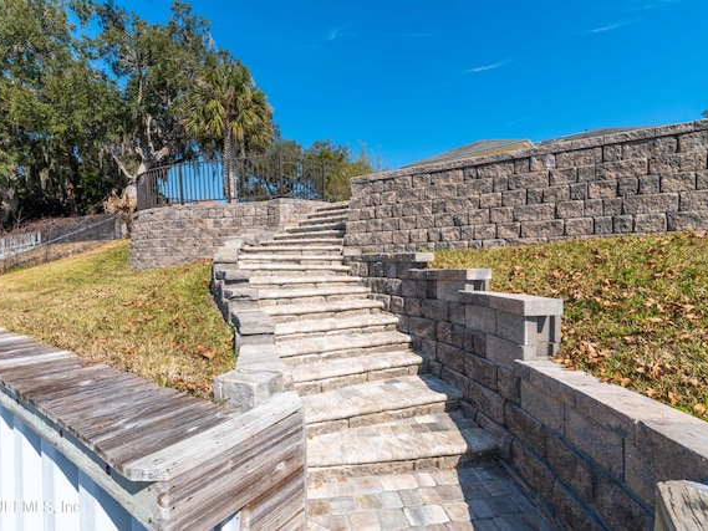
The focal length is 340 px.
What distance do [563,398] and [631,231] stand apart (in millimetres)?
3883

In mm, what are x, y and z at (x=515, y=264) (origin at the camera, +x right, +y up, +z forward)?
(2229, 17, 4815)

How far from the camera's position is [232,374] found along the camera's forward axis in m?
1.84

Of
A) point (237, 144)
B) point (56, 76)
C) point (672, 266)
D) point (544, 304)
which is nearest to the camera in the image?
point (544, 304)

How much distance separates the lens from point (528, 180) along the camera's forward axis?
5745 millimetres

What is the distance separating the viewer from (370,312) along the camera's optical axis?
540cm

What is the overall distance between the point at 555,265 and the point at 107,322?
5.67m

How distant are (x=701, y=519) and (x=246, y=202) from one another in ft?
33.7

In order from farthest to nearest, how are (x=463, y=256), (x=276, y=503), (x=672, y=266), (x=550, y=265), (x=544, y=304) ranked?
(x=463, y=256) > (x=550, y=265) > (x=672, y=266) > (x=544, y=304) > (x=276, y=503)

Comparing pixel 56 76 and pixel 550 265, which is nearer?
pixel 550 265

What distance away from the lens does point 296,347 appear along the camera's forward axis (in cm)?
416

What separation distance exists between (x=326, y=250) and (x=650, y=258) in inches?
197

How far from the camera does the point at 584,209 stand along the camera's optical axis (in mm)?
5354

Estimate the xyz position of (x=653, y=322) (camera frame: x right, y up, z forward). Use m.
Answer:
(2.42, -0.46, 2.86)

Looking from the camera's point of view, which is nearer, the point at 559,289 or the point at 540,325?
the point at 540,325

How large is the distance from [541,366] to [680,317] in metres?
1.18

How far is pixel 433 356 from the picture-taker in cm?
445

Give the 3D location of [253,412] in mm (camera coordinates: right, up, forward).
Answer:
(-396, -574, 1321)

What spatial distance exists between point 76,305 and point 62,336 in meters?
2.77

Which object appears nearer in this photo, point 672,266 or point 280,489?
point 280,489

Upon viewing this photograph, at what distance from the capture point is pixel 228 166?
10142mm

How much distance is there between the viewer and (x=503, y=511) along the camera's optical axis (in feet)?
8.60

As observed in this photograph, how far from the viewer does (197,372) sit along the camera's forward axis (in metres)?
2.60
